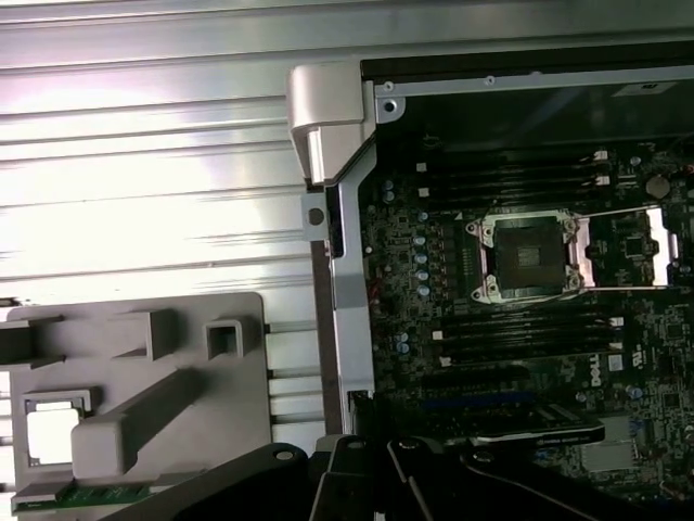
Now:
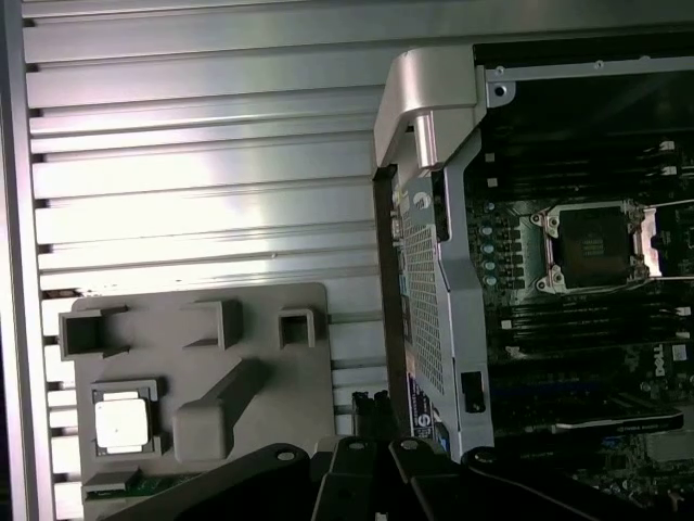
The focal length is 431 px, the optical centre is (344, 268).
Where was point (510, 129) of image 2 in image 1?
[438, 139]
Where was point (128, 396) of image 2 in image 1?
[61, 406]
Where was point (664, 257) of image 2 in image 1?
[600, 267]
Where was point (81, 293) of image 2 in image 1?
[20, 302]
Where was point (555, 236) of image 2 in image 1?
[490, 245]
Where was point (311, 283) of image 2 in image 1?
[247, 293]
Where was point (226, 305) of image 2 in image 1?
[156, 316]
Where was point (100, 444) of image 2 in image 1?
[32, 455]
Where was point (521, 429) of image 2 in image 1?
[442, 442]
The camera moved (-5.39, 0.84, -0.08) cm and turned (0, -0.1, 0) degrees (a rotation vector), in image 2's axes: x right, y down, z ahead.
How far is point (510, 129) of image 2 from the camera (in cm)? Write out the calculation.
Same point in image 1: (438, 139)
Lens distortion: small
Without the rotation = (438, 139) rotated by (0, 0.1, 0) degrees = (439, 139)
Parallax in x = 439 - 510 = -71 px
Pixels from centre = 439 - 344 = 95 px
Depth = (focal length * move right - pixels from centre * move ahead) / parallax = (431 * (-5.39) - 95 * (-0.08)) / (-71) = (-2323.09 - (-7.6)) / (-71) = -2315.49 / (-71) = 32.6 cm
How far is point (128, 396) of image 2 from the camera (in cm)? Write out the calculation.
Same point in image 1: (61, 406)
Lens distortion: small
Without the rotation = (61, 406) rotated by (0, 0.1, 0) degrees = (62, 406)
Parallax in x = 62 - 128 = -66 px
Pixels from centre = 62 - 344 = -282 px
Depth = (focal length * move right - pixels from centre * move ahead) / parallax = (431 * (-5.39) - (-282) * (-0.08)) / (-66) = (-2323.09 - 22.56) / (-66) = -2345.65 / (-66) = 35.5 cm
